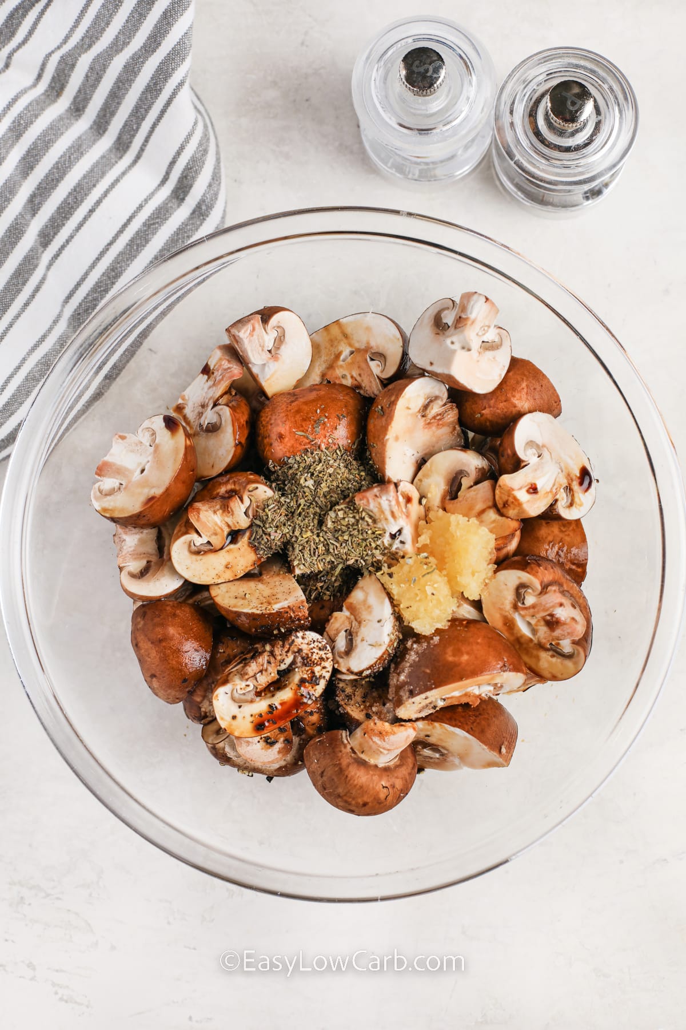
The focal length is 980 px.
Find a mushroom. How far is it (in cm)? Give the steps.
Position in the image: (453, 669)
Endpoints: (389, 685), (517, 652)
Apparent size = √((517 - 389)² + (685 - 652)²) = 132 px
Physical size ≈ 4.6 cm
Distance = focal length × physical size / apparent size = 980 × 4.6 / 132 = 34.2 cm
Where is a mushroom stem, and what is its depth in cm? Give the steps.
Position in the image: (381, 741)
Endpoints: (351, 746), (415, 735)
Apparent size = √((415 - 351)² + (746 - 735)²) = 65 px
Physical size ≈ 2.3 cm
Distance = focal length × physical size / apparent size = 980 × 2.3 / 65 = 34.7 cm
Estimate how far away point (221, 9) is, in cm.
44.9
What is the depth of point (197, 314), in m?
0.429
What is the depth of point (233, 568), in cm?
36.0
